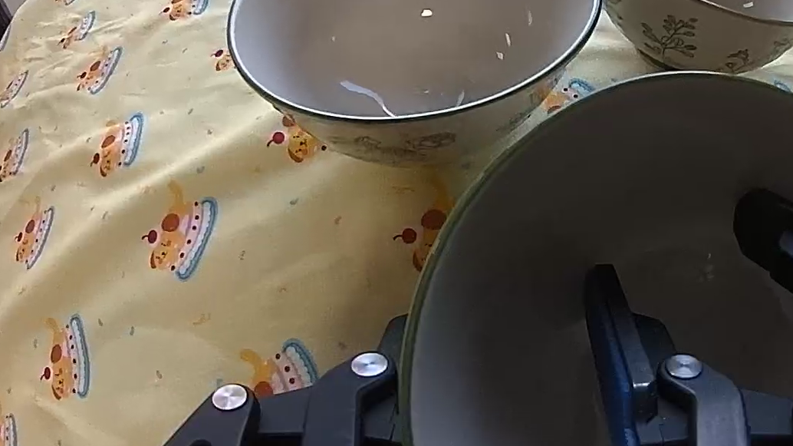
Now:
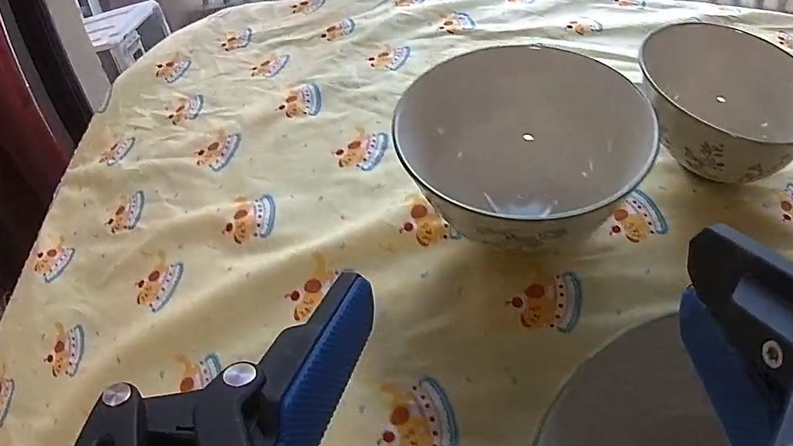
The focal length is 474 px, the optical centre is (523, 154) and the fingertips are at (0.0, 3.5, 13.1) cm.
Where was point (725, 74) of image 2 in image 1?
out of view
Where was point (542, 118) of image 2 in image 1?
out of view
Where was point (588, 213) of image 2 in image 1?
[486, 104]
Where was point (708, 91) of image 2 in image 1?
out of view
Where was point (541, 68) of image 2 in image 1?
out of view
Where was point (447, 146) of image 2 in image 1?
[317, 29]
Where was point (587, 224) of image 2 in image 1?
[495, 122]
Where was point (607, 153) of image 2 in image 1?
[528, 26]
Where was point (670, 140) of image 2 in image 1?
[623, 15]
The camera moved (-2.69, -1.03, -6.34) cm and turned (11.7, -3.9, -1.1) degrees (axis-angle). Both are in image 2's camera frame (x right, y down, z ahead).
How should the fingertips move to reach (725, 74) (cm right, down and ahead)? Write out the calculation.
In image 1: out of view, so can't triangulate
Depth by eye ~ 29.1 cm
Right of the camera ~ 13.3 cm
Down from the camera ~ -5.3 cm
From the fingertips = (right, down, depth) - fingertips = (13.3, -5.3, 29.1) - (0.0, 3.5, 13.1) = (13.3, -8.8, 16.0) cm
Between the fingers? no
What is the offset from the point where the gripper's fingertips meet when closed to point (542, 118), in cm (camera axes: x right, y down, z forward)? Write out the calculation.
In image 1: out of view, so can't triangulate
Depth by eye ~ 25.3 cm
Right of the camera = (x - centre x) * depth / focal length = (542 - 523) * 25.3 / 474 = 1.0 cm
Down from the camera = (y - centre y) * depth / focal length = (118 - 154) * 25.3 / 474 = -1.9 cm
From the fingertips = (right, down, depth) - fingertips = (1.0, -1.9, 25.3) - (0.0, 3.5, 13.1) = (1.0, -5.4, 12.2) cm
Between the fingers? no
